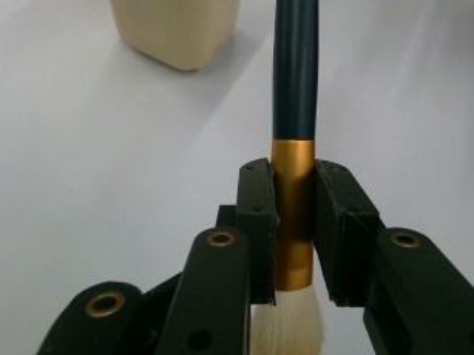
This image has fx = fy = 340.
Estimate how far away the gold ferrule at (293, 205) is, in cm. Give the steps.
Real size: about 4.1 cm
Opposite edges: (293, 141), (293, 289)
Apparent size = 289 - 141 = 148 px
Depth = focal length * real size / apparent size = 340 * 4.1 / 148 = 9.4 cm
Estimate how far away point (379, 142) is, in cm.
29.0
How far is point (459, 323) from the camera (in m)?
0.05
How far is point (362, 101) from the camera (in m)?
0.30
